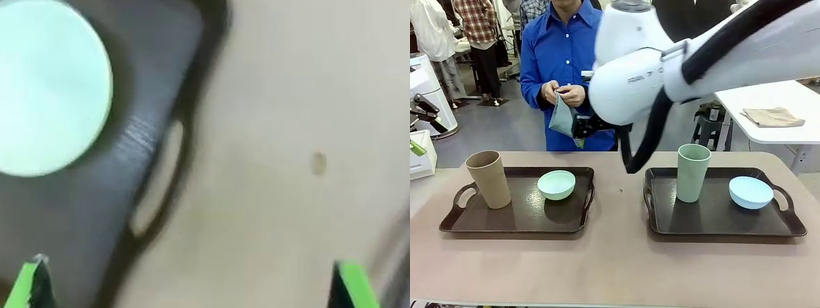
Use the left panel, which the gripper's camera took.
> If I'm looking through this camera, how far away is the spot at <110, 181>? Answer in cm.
36.1
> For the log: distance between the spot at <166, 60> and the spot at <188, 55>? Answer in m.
0.016
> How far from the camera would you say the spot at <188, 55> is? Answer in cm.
35.5
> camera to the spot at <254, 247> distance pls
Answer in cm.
35.7
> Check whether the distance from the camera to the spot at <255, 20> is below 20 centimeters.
no
